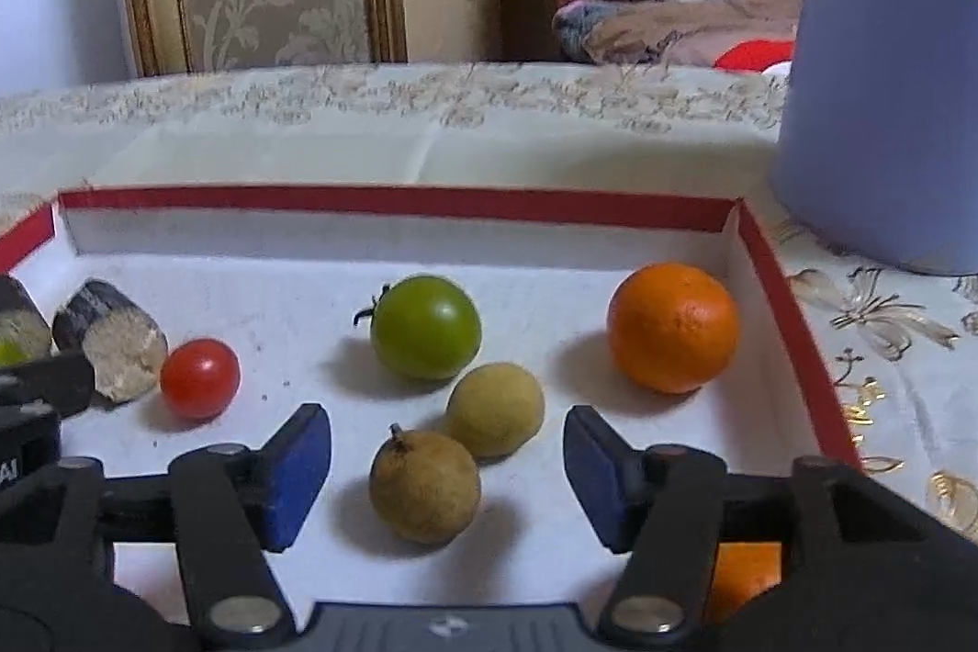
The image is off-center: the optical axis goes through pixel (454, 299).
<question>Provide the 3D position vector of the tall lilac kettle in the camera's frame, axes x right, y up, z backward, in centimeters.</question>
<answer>(21.2, 6.6, -24.6)</answer>
